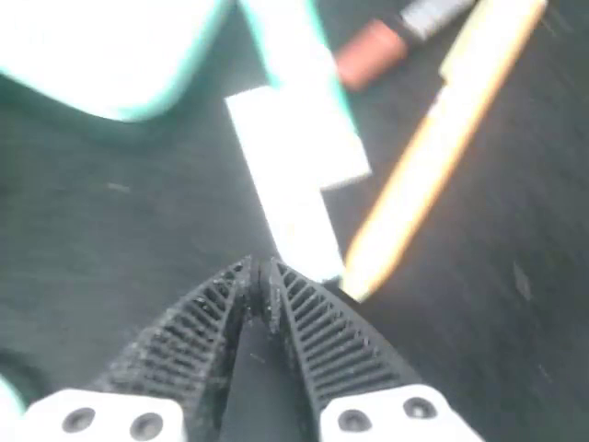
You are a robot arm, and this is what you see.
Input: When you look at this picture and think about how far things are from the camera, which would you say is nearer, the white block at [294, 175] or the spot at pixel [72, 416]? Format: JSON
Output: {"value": "spot at pixel [72, 416]"}
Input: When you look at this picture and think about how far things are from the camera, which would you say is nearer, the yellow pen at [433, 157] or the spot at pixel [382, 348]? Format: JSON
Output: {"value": "spot at pixel [382, 348]"}
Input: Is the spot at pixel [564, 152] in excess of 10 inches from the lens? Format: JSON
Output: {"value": false}
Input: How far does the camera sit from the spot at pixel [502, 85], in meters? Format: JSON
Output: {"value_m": 0.169}
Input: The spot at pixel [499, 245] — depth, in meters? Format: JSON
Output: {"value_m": 0.160}
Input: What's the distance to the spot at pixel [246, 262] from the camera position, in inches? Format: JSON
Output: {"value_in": 5.1}
